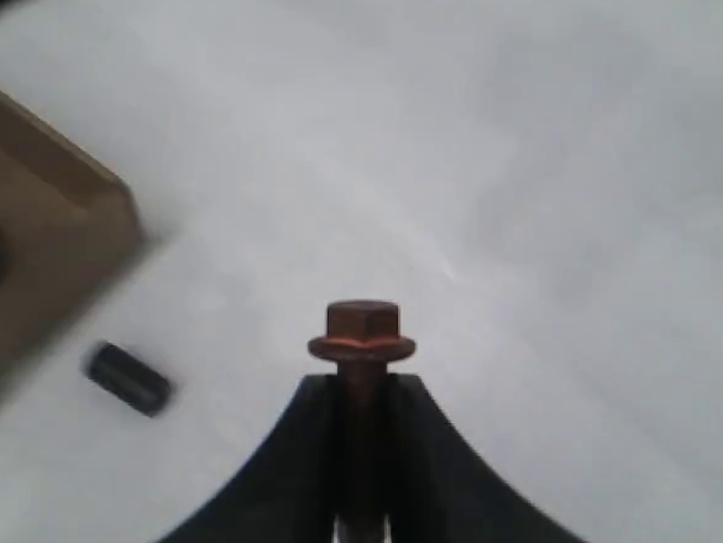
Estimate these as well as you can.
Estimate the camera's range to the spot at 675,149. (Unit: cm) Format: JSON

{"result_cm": 37.5}

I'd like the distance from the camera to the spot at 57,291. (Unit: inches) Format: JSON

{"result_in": 10.1}

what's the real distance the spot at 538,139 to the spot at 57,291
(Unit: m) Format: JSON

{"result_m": 0.267}

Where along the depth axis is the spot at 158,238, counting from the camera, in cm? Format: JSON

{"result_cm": 28.8}

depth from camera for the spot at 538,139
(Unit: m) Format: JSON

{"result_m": 0.359}

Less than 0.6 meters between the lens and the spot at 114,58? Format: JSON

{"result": true}

